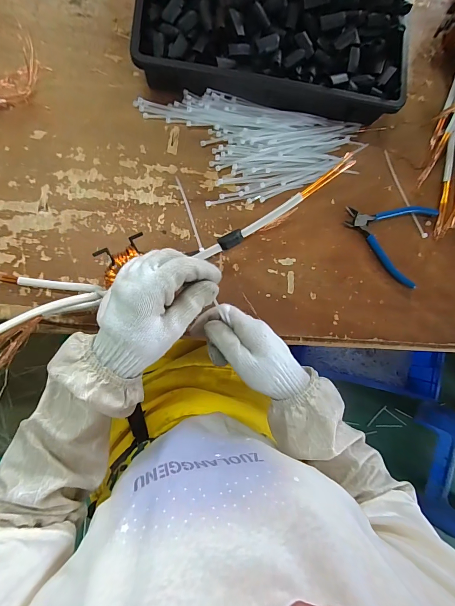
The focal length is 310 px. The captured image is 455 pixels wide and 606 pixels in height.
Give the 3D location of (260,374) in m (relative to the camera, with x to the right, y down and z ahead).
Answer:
(0.034, 0.074, 0.324)

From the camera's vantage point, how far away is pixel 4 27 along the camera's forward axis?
43.2cm

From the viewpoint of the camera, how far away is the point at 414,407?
47.26 inches

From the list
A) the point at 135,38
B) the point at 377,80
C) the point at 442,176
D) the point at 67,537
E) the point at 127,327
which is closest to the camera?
the point at 127,327

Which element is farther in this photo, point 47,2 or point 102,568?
point 47,2

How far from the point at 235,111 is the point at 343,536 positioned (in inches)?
19.54

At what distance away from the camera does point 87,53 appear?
44.3 cm

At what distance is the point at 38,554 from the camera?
25.8 centimetres

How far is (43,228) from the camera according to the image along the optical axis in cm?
41.5

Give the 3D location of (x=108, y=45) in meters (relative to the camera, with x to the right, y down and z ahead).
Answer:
(-0.171, -0.370, 0.448)

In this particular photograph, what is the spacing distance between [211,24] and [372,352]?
1110 millimetres

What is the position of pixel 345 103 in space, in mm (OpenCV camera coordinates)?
(164, -276, 434)

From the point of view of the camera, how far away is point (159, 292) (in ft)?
0.863

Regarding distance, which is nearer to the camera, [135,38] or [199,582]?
[199,582]

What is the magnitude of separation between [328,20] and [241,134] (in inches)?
6.80

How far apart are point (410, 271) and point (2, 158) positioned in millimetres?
603

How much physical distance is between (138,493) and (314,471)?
15.6 cm

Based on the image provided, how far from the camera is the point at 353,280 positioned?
0.466m

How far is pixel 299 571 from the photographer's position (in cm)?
21.0

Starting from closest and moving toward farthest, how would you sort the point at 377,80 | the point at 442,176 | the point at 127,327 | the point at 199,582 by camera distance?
1. the point at 199,582
2. the point at 127,327
3. the point at 377,80
4. the point at 442,176

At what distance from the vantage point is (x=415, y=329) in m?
0.473

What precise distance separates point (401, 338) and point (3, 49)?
70.2 cm
